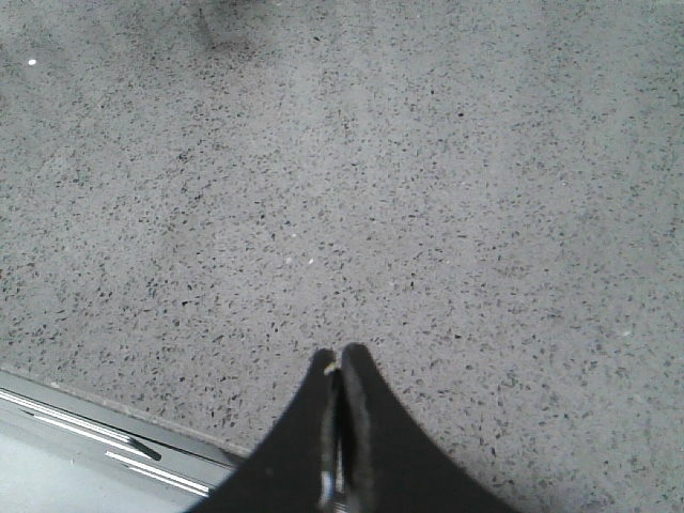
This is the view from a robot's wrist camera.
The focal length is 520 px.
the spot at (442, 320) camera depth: 24 cm
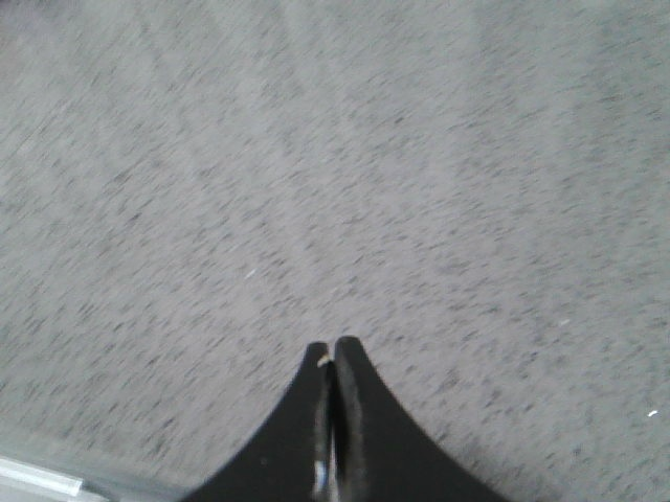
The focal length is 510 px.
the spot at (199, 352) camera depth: 23 cm
